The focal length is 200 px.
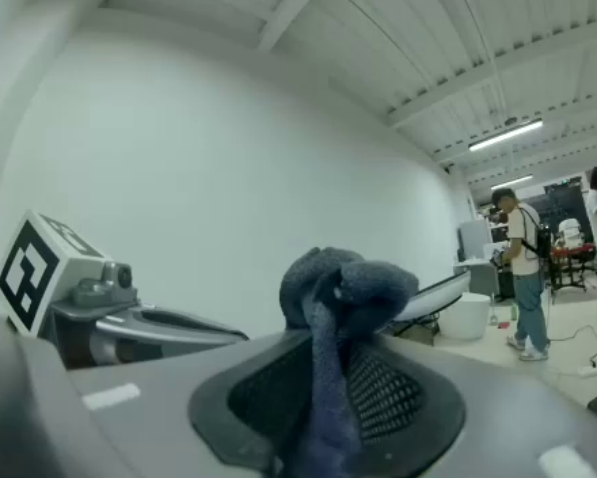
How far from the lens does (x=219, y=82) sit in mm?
1101

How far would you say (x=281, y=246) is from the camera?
46.33 inches

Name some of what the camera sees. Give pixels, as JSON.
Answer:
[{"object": "cloth", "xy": [331, 338]}]

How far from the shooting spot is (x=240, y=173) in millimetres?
1116

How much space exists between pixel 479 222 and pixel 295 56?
346.4 cm

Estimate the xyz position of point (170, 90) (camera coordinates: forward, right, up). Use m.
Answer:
(0.938, -0.757, 0.824)

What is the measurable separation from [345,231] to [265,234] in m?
0.616

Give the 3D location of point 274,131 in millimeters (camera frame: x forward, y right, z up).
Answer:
(1276, -172, 713)

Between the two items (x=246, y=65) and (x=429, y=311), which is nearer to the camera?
(x=429, y=311)

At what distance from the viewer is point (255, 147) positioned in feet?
3.898

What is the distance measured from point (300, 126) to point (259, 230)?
33.33 inches

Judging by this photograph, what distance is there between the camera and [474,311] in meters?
1.582

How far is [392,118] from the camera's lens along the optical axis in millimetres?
2079

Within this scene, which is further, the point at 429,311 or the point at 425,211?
the point at 425,211

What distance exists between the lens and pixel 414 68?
140.9 centimetres

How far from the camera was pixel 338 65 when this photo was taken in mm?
1503

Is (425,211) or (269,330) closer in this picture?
(269,330)

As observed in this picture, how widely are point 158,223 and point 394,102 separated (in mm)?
2506
